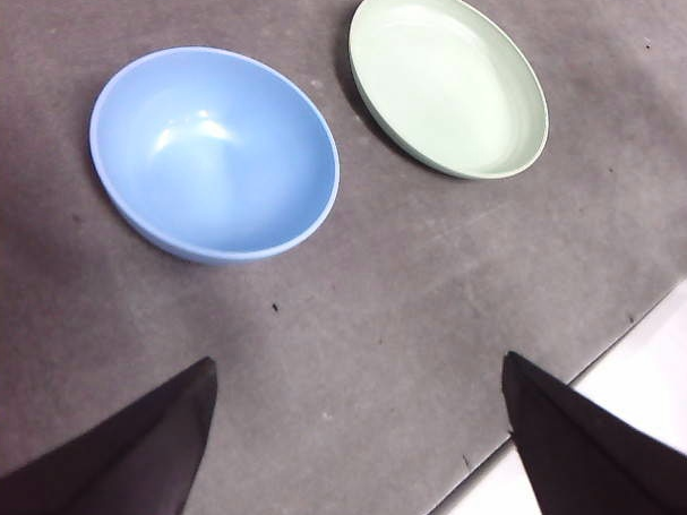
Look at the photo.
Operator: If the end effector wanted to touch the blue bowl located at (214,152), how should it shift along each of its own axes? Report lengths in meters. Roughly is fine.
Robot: left 0.10, then up 0.01, then forward 0.23
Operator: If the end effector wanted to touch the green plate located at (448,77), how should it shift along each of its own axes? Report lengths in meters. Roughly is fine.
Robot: right 0.08, then up 0.05, then forward 0.40
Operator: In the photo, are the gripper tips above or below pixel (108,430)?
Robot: above
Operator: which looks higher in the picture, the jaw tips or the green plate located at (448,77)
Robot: the green plate located at (448,77)
